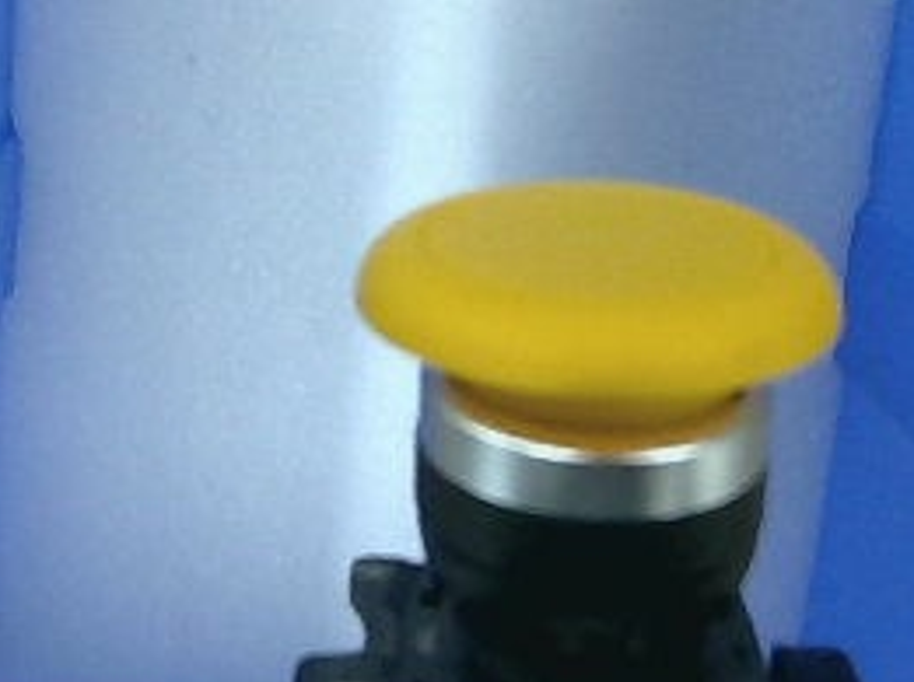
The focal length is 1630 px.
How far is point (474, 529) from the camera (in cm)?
13.7
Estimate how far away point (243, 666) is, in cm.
34.6
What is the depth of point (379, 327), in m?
0.143
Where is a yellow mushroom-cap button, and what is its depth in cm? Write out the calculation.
Position in the image: (579, 306)
Endpoints: (362, 306), (838, 306)
Apparent size = 838 - 362 = 476 px
Physical size ≈ 4.3 cm
Depth = focal length × physical size / apparent size = 1630 × 4.3 / 476 = 14.7 cm
